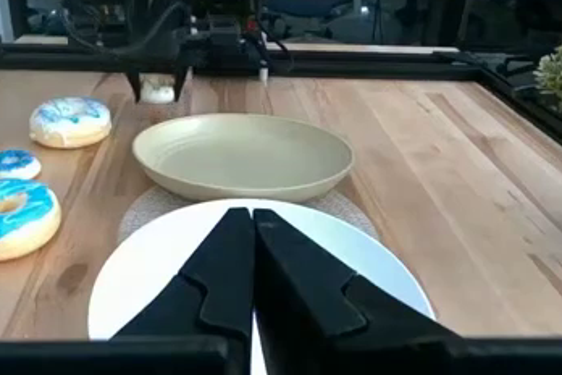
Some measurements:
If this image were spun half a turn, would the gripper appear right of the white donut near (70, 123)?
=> no
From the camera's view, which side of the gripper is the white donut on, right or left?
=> left
